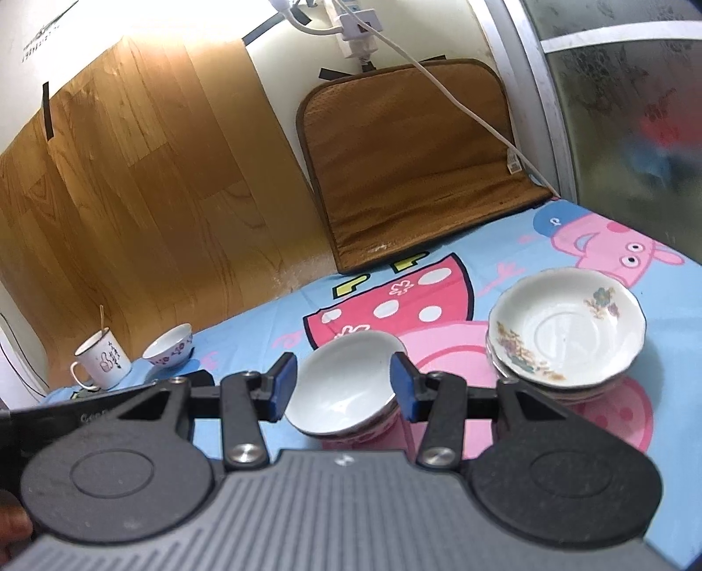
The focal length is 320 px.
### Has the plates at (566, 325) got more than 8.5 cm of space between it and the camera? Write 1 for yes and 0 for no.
1

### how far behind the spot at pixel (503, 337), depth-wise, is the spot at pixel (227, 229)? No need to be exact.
Approximately 32 cm

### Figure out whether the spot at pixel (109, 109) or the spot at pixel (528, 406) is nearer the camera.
The spot at pixel (528, 406)

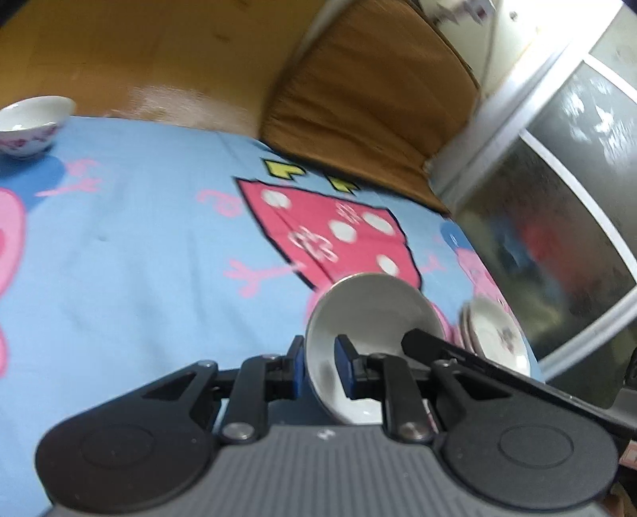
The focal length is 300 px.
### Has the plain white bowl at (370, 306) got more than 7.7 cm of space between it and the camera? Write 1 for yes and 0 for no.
1

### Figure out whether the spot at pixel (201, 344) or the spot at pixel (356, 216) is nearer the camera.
The spot at pixel (201, 344)

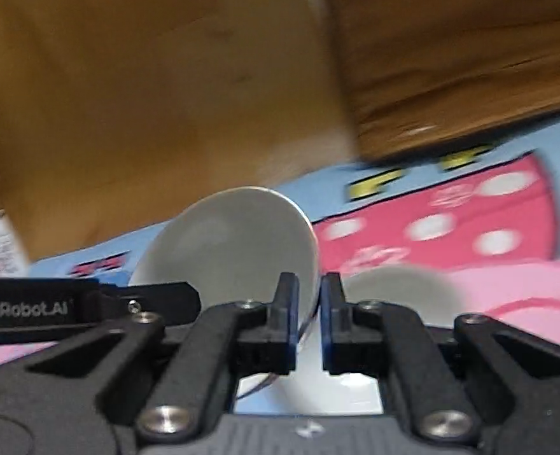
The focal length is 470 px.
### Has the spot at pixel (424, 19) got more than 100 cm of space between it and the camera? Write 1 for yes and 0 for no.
0

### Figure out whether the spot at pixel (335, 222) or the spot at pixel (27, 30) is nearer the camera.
The spot at pixel (335, 222)

